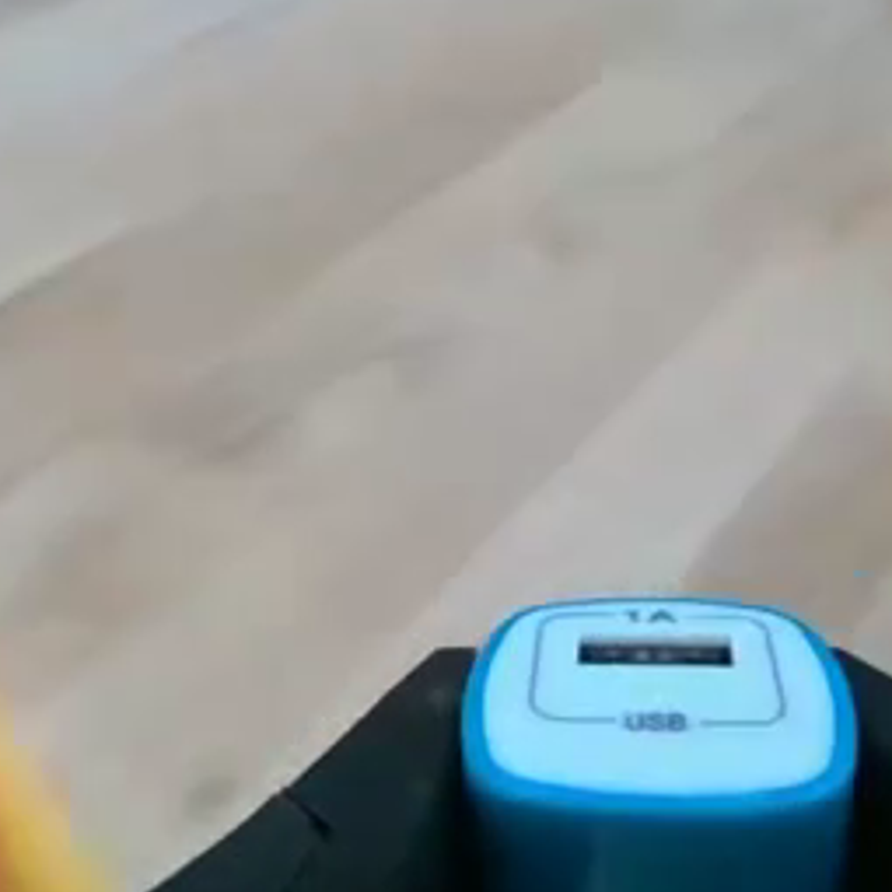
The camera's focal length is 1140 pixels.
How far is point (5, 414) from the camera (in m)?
0.284
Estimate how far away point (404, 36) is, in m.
0.406
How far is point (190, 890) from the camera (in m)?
0.063
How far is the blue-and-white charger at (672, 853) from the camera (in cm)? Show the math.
Actual size ~ 2.6 cm
Edges: (477, 853), (848, 853)
Apparent size = 848 - 477 = 371 px
Depth = focal length * actual size / apparent size = 1140 * 2.6 / 371 = 8.0 cm
